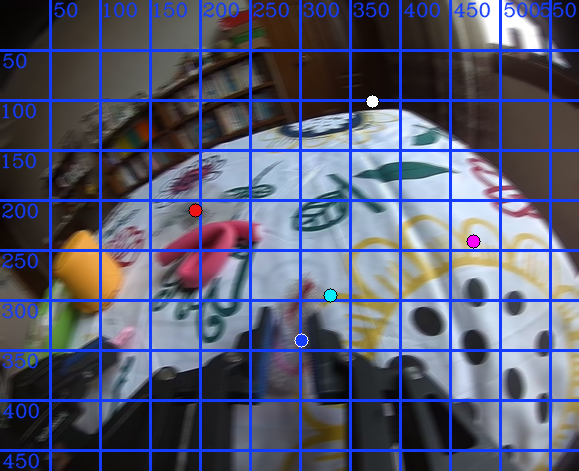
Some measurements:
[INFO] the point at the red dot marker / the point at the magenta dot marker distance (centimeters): 27
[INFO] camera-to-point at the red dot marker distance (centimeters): 24
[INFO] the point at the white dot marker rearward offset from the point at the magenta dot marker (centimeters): 118
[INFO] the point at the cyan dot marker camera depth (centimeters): 13
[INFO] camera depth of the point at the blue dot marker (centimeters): 11
